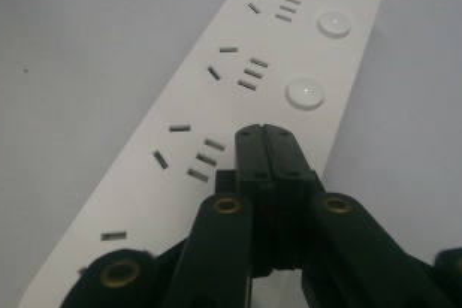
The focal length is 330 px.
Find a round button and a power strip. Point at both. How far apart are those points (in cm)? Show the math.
Round button: pixel (304, 91), depth: about 12.8 cm
Power strip: pixel (268, 69), depth: about 13.5 cm
Offset across the image: about 1.7 cm
Depth offset = 13.5 - 12.8 = 0.7 cm
Straight-line distance = sqrt(offset across the image^2 + depth offset^2) = sqrt(1.7^2 + 0.7^2) = 1.8 cm
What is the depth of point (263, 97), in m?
0.128
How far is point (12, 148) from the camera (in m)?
0.147
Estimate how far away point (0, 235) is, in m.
0.129
